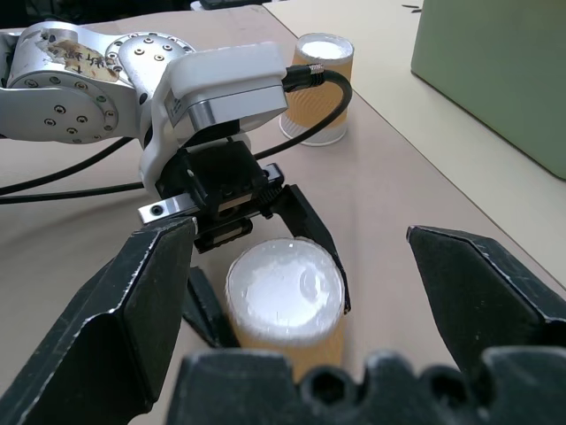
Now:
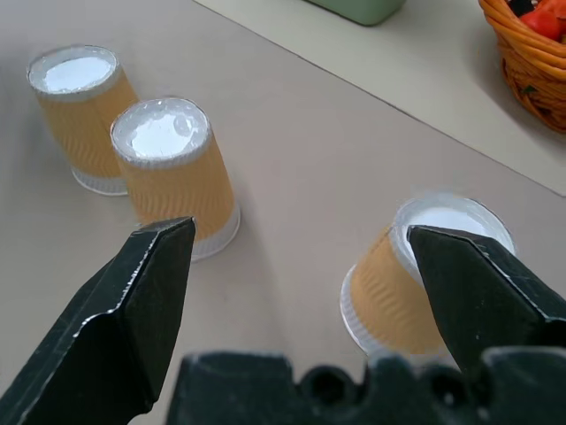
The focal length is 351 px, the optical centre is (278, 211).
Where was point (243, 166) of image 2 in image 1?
[368, 316]
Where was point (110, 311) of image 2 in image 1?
on the gripper
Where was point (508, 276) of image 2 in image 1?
on the gripper
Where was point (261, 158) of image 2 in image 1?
[391, 311]
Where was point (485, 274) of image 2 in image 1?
on the gripper
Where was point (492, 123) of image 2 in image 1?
out of view
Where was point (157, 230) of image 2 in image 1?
on the gripper
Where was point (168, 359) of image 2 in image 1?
on the gripper
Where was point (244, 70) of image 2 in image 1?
[391, 178]
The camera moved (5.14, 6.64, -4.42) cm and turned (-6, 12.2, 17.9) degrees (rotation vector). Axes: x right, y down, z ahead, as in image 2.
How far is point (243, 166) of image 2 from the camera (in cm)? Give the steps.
Same point in image 1: (368, 316)
Lens distortion: small
Without the rotation = (368, 316) rotated by (6, -12.2, -17.9) degrees = (312, 255)
Disparity in y = 255 − 166 = 89 px
Pixels from centre = 255 − 211 = 44 px
Depth = (focal length × move down − pixels from centre × move ahead) ÷ disparity = (351 × 6.64 − 44 × (-4.42)) ÷ 89 = (2330.64 − (-194.48)) ÷ 89 = 2525.12 ÷ 89 = 28.4 cm
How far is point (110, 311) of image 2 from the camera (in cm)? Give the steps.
Same point in image 1: it moves with the camera, so can't triangulate
Depth by eye ≈ 5.7 cm
